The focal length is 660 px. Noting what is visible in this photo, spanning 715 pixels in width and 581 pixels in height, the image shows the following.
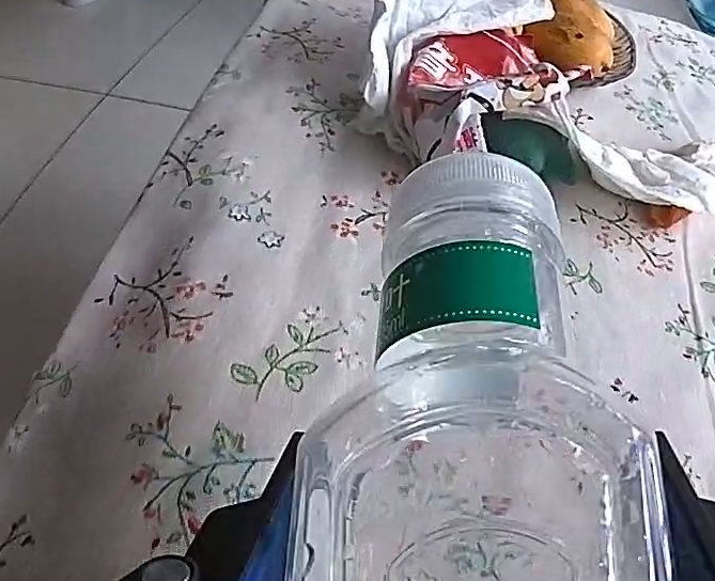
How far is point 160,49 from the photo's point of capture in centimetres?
113.9

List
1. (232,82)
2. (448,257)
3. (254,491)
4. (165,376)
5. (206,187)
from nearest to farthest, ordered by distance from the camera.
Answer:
(448,257), (254,491), (165,376), (206,187), (232,82)

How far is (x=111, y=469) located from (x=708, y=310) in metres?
0.25

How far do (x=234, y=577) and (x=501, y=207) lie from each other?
86 mm

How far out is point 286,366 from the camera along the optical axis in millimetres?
218

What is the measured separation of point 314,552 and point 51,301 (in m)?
0.74

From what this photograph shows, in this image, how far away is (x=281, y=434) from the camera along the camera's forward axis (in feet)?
0.65

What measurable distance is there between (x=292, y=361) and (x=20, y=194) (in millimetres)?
795

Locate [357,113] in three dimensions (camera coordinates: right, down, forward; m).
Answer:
(-0.001, -0.089, 0.326)

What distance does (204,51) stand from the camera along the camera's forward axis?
3.771 ft

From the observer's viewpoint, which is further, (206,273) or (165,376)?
(206,273)

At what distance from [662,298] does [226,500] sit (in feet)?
0.66

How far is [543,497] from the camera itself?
0.09 m

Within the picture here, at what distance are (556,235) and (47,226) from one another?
82.2 centimetres

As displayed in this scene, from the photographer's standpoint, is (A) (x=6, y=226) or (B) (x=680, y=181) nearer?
(B) (x=680, y=181)

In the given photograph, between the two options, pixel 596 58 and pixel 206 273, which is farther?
pixel 596 58

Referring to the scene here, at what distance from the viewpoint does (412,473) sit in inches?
3.60

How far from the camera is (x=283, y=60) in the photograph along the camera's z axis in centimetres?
34.6

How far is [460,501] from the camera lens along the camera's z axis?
0.09 metres

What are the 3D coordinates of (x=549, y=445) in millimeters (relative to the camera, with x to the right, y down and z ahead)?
(27, 23, 90)

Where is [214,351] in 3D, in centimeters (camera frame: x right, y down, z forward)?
(-4.8, 2.0, 21.5)

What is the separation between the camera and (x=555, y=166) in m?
0.29

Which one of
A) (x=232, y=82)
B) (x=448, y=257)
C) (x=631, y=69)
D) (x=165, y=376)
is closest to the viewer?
(x=448, y=257)
